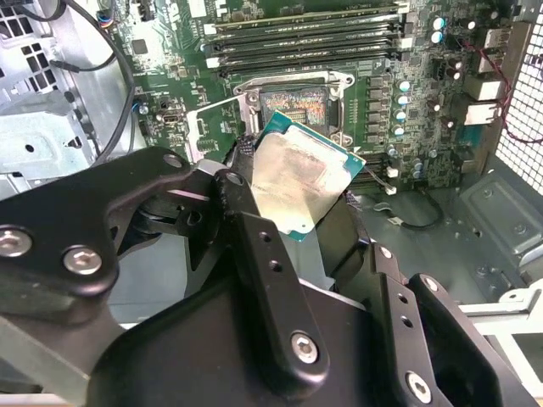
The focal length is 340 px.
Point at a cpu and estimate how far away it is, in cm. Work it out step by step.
Pixel: (296, 182)
Endpoints: (254, 155), (335, 203)
Span in pixels = √((335 − 254)² + (203 − 155)²) = 94 px
Actual span ≈ 4.2 cm
Distance from the camera = focal length × actual span / span in pixels = 340 × 4.2 / 94 = 15.2 cm
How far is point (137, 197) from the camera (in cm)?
8.4
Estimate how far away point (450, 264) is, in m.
0.265
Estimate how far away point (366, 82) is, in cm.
28.3
